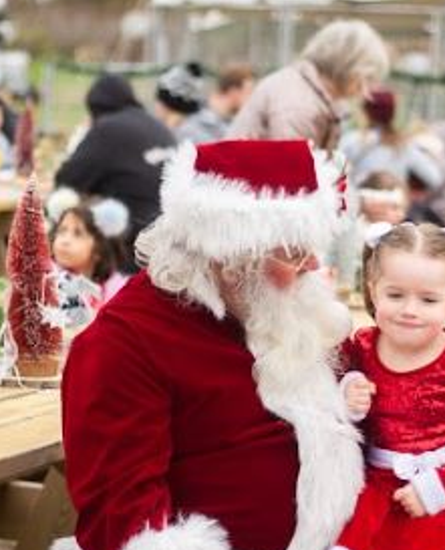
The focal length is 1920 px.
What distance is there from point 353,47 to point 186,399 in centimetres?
386

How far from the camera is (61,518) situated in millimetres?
4892

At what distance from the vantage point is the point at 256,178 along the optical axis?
372cm

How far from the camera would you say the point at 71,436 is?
3550mm

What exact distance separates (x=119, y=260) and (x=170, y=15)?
936 inches

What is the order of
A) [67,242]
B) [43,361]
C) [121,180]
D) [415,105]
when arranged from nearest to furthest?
[43,361] < [67,242] < [121,180] < [415,105]

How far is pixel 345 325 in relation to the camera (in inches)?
151

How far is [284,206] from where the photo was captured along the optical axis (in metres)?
3.67

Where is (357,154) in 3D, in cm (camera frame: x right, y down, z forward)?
(71, -63, 1003)

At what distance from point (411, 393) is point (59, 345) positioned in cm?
114

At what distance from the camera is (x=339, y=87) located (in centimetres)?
739

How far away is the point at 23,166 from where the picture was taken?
11451 millimetres

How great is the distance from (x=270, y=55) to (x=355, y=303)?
61.4 feet

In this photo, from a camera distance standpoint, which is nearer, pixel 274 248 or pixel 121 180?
pixel 274 248

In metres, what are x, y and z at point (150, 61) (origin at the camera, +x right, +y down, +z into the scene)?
(-1.03, -3.05, 27.50)

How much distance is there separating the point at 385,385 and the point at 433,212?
5.70m

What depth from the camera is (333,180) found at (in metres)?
3.85

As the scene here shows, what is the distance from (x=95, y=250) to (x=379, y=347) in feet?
7.87

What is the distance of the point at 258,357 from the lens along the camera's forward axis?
3715 millimetres

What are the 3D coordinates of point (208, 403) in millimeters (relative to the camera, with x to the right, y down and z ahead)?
(-27, 246, 3662)

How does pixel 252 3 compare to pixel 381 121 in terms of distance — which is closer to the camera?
pixel 381 121

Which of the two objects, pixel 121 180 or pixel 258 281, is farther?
pixel 121 180

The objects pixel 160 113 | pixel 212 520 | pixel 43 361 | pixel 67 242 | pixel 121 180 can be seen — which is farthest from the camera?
pixel 160 113
